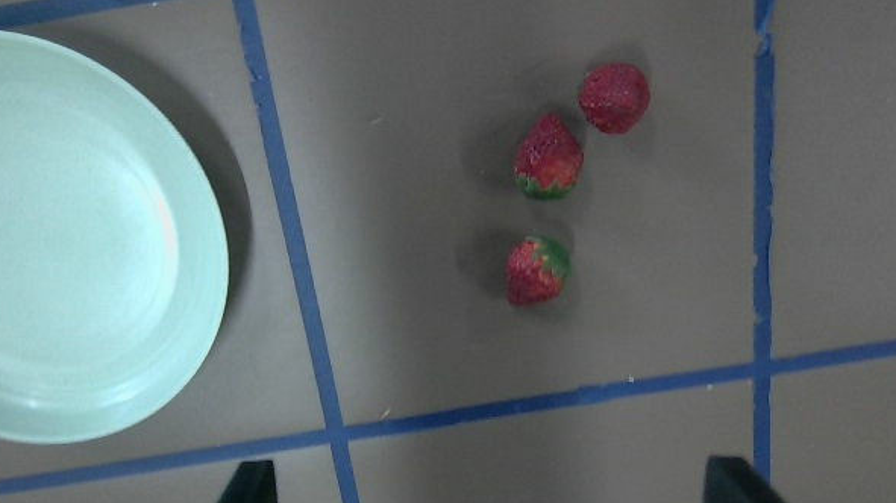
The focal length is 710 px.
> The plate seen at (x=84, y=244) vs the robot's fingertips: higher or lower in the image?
Higher.
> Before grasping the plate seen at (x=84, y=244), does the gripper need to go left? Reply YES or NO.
YES.
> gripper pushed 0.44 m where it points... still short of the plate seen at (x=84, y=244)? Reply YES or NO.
NO.
